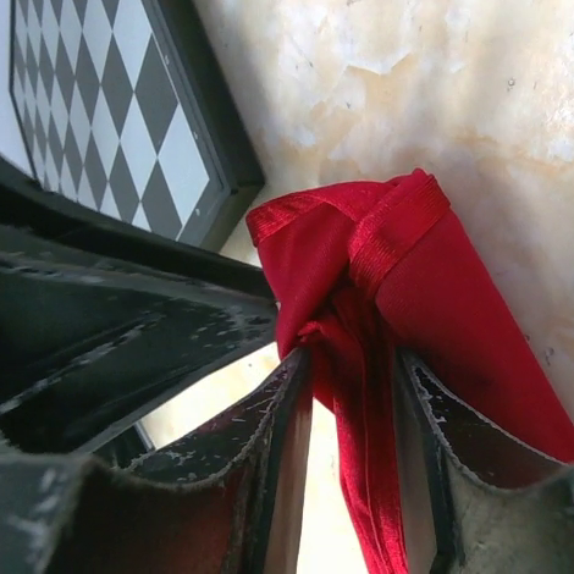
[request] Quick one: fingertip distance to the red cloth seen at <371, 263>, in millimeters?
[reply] 35
